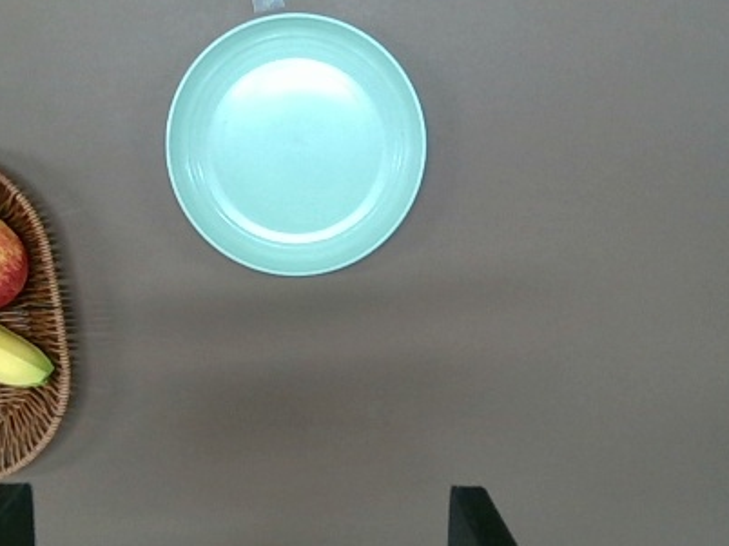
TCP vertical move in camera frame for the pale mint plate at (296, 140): up
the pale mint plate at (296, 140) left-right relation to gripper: right
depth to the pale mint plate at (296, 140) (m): 0.55
